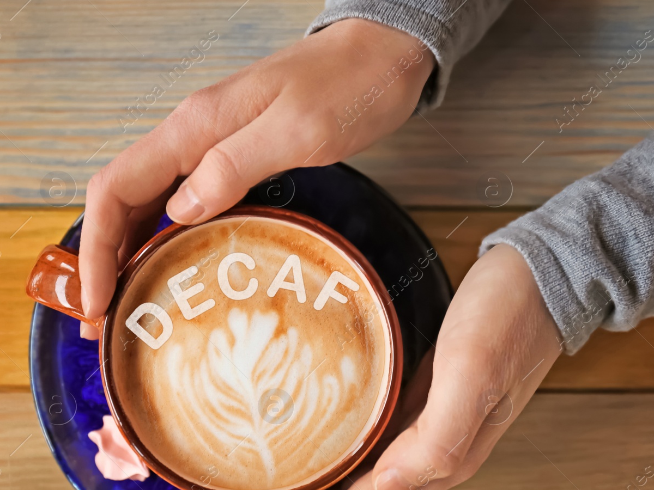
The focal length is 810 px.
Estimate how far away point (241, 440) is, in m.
0.269
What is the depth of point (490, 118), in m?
0.320
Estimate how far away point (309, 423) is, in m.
0.270
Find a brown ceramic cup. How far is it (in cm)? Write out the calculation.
Position in the image: (201, 363)
Edges: (31, 274), (392, 410)
Apparent span = √((392 - 31)² + (410 - 274)²) = 386 px
True span ≈ 12.8 cm
Depth = focal length × true span / apparent span = 810 × 12.8 / 386 = 26.9 cm
